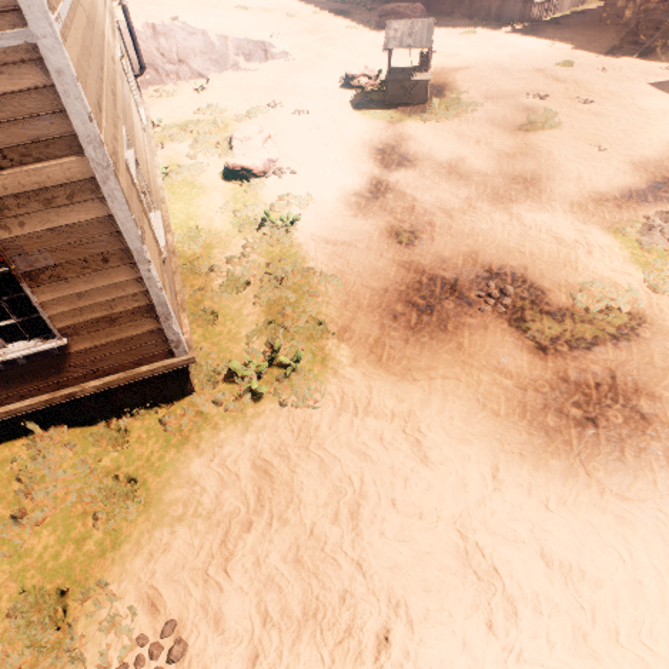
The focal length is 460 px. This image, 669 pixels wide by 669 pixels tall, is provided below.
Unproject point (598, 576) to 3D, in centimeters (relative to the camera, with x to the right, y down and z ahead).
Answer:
(290, 267, 520)

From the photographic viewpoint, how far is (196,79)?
62.2 feet

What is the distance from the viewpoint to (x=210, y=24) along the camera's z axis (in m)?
19.9

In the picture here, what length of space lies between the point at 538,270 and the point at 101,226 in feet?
25.3

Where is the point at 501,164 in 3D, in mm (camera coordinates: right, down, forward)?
(4364, -4466, 12116)

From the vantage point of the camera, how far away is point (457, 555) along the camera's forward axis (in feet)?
17.8

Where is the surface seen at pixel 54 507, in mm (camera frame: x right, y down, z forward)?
(-3656, 2251, 5847)

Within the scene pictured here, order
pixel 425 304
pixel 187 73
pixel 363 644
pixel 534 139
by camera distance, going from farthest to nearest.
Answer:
pixel 187 73
pixel 534 139
pixel 425 304
pixel 363 644

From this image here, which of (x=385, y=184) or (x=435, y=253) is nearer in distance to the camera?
(x=435, y=253)

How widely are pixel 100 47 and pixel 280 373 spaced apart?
5700mm

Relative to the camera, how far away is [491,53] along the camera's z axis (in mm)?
19065

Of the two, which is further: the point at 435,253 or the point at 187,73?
the point at 187,73

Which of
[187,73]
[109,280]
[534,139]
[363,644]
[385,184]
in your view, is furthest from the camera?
[187,73]

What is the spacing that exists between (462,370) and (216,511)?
424 centimetres

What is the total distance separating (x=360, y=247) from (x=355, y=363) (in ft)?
10.9

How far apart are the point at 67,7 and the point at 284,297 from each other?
5314 millimetres

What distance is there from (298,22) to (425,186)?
1704 centimetres

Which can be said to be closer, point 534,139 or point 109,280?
point 109,280

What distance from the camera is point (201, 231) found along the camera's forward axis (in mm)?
10644

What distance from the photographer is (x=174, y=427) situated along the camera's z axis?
22.6ft

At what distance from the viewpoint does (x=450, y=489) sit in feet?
19.6

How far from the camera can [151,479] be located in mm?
6279

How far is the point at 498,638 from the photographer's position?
15.8 ft
